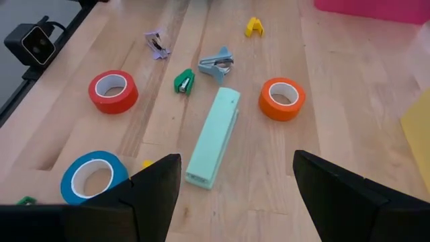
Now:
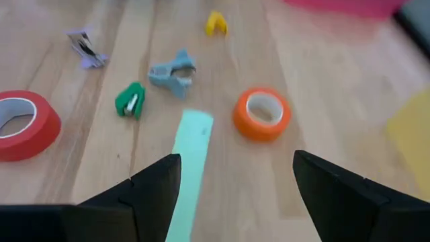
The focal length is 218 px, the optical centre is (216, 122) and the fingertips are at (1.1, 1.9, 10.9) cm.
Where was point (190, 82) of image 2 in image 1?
[228, 71]
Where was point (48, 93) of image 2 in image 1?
[131, 74]
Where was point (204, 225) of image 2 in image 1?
[224, 176]
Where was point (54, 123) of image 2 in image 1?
[135, 93]
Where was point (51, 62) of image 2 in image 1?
[133, 54]
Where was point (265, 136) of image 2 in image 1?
[282, 116]
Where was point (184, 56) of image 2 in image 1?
[225, 52]
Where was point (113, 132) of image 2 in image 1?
[170, 102]
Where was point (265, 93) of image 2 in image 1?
[285, 82]
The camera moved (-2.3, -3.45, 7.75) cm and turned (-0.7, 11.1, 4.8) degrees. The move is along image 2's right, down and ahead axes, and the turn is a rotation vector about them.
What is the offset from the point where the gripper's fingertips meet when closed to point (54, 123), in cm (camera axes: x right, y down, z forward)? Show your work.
Same point in image 1: (135, 93)
Lens distortion: small
With the camera's turn undone = (135, 93) rotated by (0.7, -11.1, -4.8) degrees = (80, 97)
Parallax in x = 80 − 54 = 26 px
Pixels from centre = 80 − 216 = -136 px
Depth = (focal length × move right − pixels from centre × move ahead) / parallax = (218 × (-2.3) − (-136) × 7.75) / 26 = (-501.4 − (-1054)) / 26 = 552.6 / 26 = 21.3 cm
Right of the camera ≈ -16.1 cm
Down from the camera ≈ 0.1 cm
Offset = (right, down, depth) − fingertips = (-16.1, 0.1, 21.3) − (1.1, 1.9, 10.9) = (-17.2, -1.8, 10.4) cm
Between the fingers? no
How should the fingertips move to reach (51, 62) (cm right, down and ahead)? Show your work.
Same point in image 1: (133, 54)
Lens distortion: small, but the point shifts too little to triangulate reliably
Depth ≈ 25.2 cm
Right of the camera ≈ -19.3 cm
Down from the camera ≈ -7.0 cm
Offset = (right, down, depth) − fingertips = (-19.3, -7.0, 25.2) − (1.1, 1.9, 10.9) = (-20.4, -8.9, 14.3) cm
Between the fingers? no
